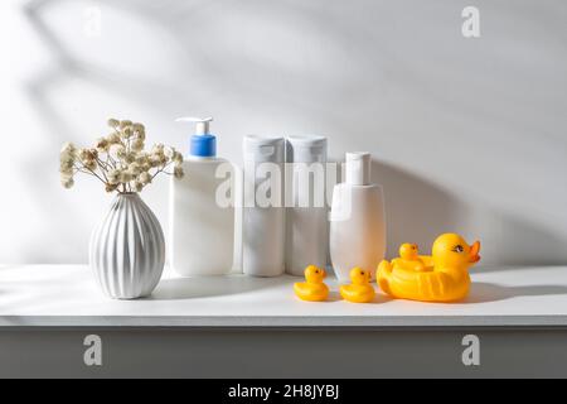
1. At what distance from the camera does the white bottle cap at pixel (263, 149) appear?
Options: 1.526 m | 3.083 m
1.526 m
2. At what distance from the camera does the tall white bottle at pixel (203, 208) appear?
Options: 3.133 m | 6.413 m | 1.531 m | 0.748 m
1.531 m
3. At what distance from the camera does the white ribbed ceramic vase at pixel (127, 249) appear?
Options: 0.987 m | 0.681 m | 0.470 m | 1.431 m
1.431 m
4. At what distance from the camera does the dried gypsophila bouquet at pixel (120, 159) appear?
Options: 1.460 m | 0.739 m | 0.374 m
1.460 m
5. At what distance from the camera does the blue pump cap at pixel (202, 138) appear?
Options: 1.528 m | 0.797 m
1.528 m
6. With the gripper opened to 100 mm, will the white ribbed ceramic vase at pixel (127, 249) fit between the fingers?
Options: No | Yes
Yes
